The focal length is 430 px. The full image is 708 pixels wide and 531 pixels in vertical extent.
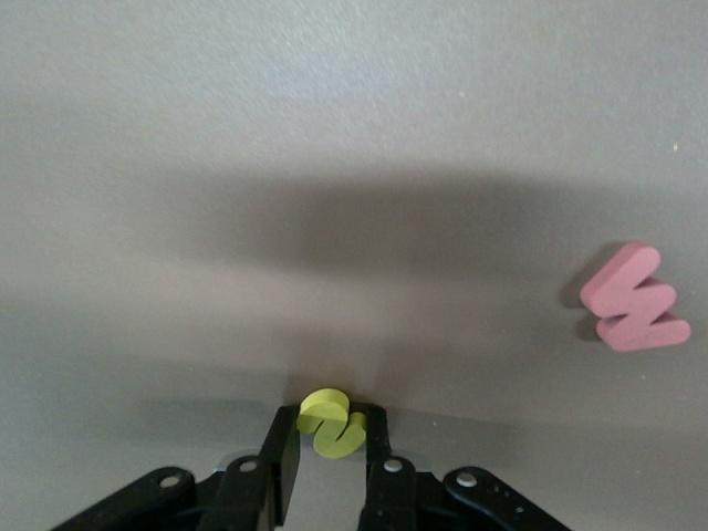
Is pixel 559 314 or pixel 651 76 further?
pixel 559 314

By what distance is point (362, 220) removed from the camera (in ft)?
0.439

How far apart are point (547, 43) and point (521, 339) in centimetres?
9.0

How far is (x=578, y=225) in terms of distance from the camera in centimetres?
13.2

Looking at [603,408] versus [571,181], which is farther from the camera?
[603,408]

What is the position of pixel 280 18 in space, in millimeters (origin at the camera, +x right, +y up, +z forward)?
(-21, 69, 117)

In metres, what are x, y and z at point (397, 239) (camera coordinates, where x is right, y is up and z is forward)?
(0.013, 0.010, 0.135)

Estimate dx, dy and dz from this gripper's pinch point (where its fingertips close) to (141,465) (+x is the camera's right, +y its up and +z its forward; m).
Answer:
(-0.075, -0.015, 0.004)

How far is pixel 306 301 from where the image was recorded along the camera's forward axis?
0.143 metres

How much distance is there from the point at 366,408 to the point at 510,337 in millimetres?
57

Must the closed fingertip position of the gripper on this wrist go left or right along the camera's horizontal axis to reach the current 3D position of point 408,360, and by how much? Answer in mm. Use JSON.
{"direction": "right", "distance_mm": 28}

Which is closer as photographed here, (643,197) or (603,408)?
(643,197)

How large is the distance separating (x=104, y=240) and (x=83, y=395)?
6.3cm

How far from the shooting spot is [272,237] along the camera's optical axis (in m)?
0.137

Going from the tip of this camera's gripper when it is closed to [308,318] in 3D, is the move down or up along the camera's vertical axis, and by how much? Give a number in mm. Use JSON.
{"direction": "up", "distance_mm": 46}

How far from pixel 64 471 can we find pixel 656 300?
22.6 cm

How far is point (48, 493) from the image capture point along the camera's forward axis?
175 millimetres

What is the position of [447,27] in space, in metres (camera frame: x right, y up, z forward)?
(0.025, 0.066, 0.116)

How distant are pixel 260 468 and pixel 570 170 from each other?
4.87 inches

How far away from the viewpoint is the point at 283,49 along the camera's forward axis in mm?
119

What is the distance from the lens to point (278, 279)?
14.1 centimetres

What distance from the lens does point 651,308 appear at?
13.3 centimetres

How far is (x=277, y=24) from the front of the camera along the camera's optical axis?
0.384 ft

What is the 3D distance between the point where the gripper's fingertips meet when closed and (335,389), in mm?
24

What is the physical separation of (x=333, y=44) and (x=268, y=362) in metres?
0.104
